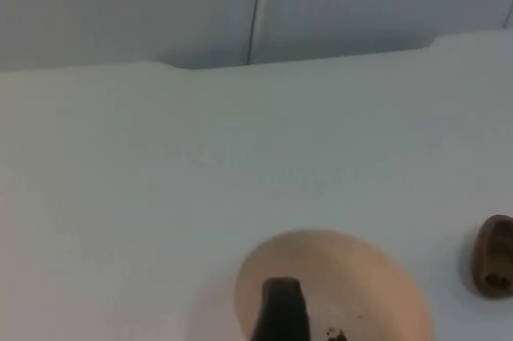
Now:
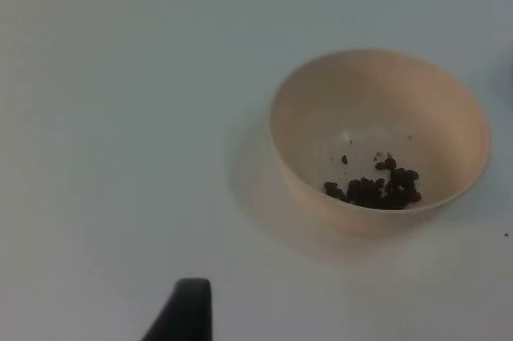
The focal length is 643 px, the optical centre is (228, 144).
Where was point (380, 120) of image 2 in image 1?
[335, 295]
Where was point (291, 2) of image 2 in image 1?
[264, 168]
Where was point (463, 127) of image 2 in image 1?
[409, 316]
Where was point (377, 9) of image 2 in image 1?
[341, 185]
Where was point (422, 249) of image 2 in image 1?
out of view
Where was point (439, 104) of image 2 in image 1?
[390, 290]
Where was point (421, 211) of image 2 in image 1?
out of view
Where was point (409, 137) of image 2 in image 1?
[361, 316]
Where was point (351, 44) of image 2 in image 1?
[315, 215]
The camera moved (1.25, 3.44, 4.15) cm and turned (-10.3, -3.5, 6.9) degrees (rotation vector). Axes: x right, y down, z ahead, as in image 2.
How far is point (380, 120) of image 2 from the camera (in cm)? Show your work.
In image 1: (335, 295)
Lens distortion: small
Corrected for the turn = (335, 295) rotated by (10.3, 3.5, -6.9) degrees = (383, 162)
Disparity in y = 162 - 120 = 42 px
Pixels from centre = 162 - 144 = 18 px
Depth = (focal length * move down - pixels from centre * move ahead) / disparity = (643 * 3.44 - 18 * 4.15) / 42 = (2211.92 - 74.7) / 42 = 2137.22 / 42 = 50.9 cm
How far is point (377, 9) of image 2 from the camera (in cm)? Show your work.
In image 1: (341, 185)
Lens distortion: small
Corrected for the turn = (341, 185) rotated by (10.3, 3.5, -6.9) degrees = (380, 52)
Disparity in y = 52 - 9 = 43 px
Pixels from centre = 52 - 144 = -92 px
Depth = (focal length * move down - pixels from centre * move ahead) / disparity = (643 * 3.44 - (-92) * 4.15) / 43 = (2211.92 - (-381.8)) / 43 = 2593.72 / 43 = 60.3 cm
